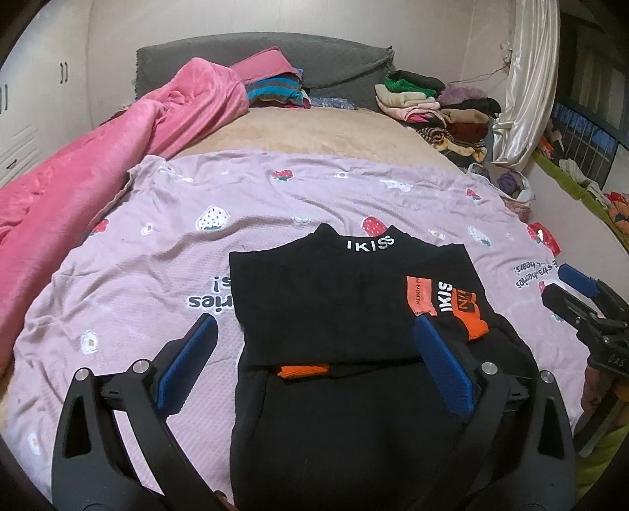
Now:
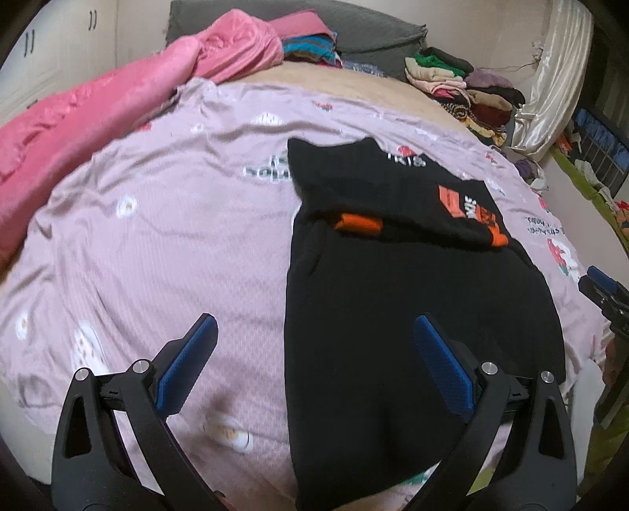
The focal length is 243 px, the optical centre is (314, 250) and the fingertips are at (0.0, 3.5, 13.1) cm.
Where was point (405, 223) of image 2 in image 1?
[358, 362]
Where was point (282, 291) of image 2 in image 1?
[228, 452]
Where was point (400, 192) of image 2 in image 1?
[357, 307]
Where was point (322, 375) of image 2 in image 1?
out of view
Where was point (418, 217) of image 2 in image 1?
[377, 343]
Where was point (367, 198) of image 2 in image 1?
[314, 334]
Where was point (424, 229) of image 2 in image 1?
[383, 360]
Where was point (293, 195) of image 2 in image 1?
[236, 330]
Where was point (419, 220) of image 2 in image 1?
[378, 350]
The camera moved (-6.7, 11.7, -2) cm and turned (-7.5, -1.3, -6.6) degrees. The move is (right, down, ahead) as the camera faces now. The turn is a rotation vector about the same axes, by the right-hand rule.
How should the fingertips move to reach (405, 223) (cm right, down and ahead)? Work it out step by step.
In image 1: (358, 362)
Lens distortion: too large to triangulate
Depth by eye ≈ 26.0 cm
Right of the camera ≈ 10.3 cm
Down from the camera ≈ -3.0 cm
From the fingertips = (right, down, depth) − fingertips = (10.3, -3.0, 26.0) − (0.0, 3.5, 13.1) = (10.3, -6.5, 12.9) cm
Between the fingers? no
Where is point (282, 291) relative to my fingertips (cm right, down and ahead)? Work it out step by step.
In image 1: (228, 452)
Lens distortion: too large to triangulate
Depth by eye ≈ 19.7 cm
Right of the camera = (x − centre x) × depth / focal length = (282 − 314) × 19.7 / 243 = -2.6 cm
Down from the camera = (y − centre y) × depth / focal length = (291 − 250) × 19.7 / 243 = 3.3 cm
From the fingertips = (right, down, depth) − fingertips = (-2.6, 3.3, 19.7) − (0.0, 3.5, 13.1) = (-2.6, -0.2, 6.6) cm
Between the fingers? no
